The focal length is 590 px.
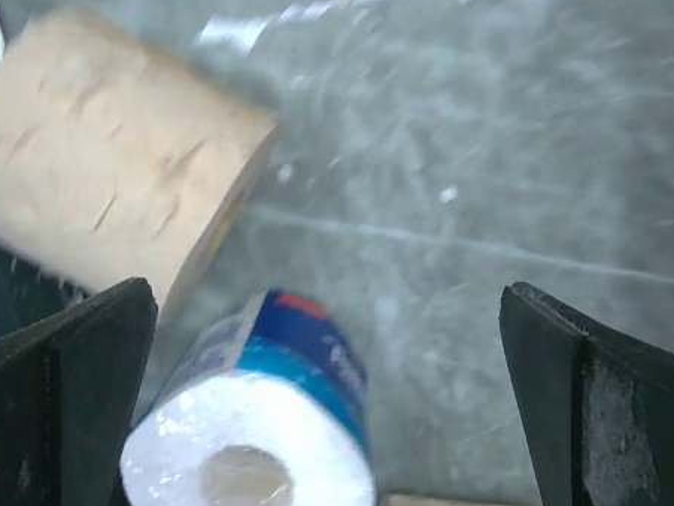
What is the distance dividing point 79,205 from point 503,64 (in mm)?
230

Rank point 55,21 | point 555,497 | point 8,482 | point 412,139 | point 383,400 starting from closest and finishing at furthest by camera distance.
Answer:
point 8,482
point 555,497
point 55,21
point 412,139
point 383,400

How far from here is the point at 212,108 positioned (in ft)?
0.836

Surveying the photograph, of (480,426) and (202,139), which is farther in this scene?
(480,426)

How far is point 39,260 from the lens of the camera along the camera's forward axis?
263mm

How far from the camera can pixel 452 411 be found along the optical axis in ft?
1.217

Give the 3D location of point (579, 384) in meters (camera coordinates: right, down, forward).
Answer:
(0.043, 0.023, 0.105)

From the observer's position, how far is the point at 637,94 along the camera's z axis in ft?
1.059

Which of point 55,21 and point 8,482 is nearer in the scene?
point 8,482

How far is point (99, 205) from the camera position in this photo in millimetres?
238

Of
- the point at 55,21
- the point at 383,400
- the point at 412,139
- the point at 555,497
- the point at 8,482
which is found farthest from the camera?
the point at 383,400

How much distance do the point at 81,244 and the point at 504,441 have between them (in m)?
0.278

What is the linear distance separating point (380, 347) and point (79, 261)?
18.3cm

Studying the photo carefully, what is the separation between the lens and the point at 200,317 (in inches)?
14.13

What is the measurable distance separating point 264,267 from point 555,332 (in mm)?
251

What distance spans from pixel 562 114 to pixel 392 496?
0.244m

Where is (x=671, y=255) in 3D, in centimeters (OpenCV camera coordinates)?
(20.0, 0.2, 34.5)

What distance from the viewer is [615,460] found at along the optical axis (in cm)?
9.2

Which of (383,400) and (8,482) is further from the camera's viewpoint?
(383,400)

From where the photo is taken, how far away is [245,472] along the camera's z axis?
0.859 feet

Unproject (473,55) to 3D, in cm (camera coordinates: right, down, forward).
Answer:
(7.6, -11.0, 31.9)

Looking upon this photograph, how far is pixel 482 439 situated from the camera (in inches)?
14.79

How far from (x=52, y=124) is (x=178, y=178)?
0.176 ft
